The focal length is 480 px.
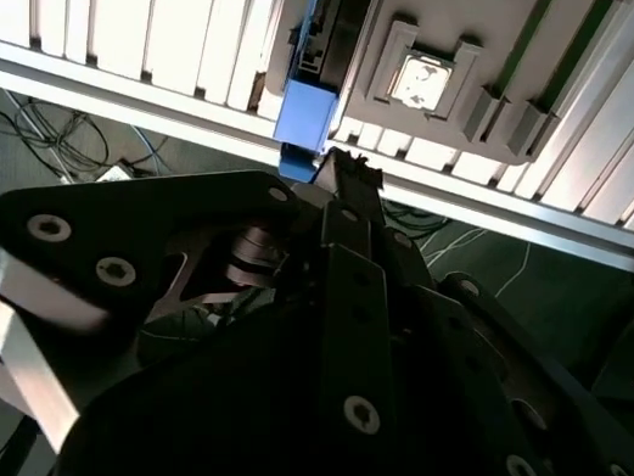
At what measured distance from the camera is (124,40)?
0.328 m

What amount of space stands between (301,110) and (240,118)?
18.1 centimetres

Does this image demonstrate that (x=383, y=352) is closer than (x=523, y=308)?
Yes

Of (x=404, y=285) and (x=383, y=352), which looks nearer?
(x=383, y=352)

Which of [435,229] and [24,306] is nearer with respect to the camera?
[24,306]

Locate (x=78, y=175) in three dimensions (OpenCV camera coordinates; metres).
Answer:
(-0.671, -0.175, 1.328)

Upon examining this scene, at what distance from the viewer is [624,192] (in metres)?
0.388

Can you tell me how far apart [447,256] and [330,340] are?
4.790 feet

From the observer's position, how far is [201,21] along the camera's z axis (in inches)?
12.60

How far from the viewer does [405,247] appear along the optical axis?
0.127 metres

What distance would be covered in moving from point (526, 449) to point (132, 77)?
1.151ft

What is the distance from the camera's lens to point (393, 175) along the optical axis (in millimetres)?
389

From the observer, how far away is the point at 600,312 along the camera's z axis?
5.335ft

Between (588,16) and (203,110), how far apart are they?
0.270 m

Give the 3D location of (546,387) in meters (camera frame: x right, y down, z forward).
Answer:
(0.048, 0.031, 0.102)

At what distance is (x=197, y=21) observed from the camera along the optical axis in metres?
0.320

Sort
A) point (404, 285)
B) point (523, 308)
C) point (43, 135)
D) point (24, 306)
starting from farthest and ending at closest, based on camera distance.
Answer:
point (523, 308) > point (43, 135) > point (404, 285) > point (24, 306)

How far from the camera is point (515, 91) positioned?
334 millimetres

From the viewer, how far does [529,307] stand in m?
1.608

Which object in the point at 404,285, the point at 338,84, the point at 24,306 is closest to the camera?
the point at 24,306

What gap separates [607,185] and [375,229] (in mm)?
336

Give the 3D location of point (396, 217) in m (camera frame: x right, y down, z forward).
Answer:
(0.229, -0.061, 1.402)

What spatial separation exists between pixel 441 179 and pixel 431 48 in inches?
4.22
